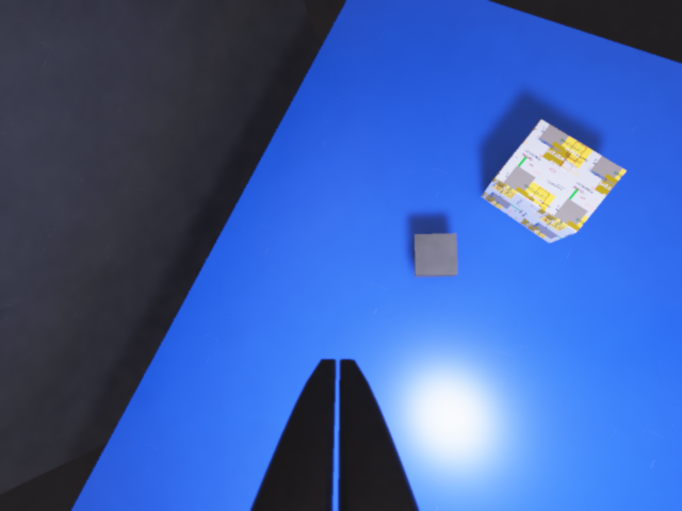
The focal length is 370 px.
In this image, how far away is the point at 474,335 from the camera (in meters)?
0.44

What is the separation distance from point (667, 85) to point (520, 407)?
41.8cm

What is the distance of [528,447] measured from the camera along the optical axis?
0.42m

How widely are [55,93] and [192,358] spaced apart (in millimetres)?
351

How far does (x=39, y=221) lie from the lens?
17.89 inches

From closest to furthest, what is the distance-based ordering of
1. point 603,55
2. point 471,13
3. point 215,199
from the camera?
point 603,55 < point 471,13 < point 215,199

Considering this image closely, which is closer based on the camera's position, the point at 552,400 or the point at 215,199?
the point at 552,400

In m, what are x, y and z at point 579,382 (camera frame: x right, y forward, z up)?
(0.270, 0.419, -0.144)

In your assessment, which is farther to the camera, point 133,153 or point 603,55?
point 133,153

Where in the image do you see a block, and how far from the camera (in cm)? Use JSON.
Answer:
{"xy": [436, 254], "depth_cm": 41.8}

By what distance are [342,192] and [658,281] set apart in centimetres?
38.1

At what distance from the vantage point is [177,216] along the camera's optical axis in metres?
0.68

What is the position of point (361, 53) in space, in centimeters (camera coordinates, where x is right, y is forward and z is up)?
(2.9, 51.3, 28.0)

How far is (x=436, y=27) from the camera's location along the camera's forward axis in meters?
0.50

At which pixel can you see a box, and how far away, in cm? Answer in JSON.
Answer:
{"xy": [552, 183], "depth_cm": 37.8}

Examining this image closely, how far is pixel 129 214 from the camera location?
1.885 feet

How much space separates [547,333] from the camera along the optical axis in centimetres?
43.0

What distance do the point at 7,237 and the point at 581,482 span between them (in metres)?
0.71

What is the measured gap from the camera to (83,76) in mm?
420
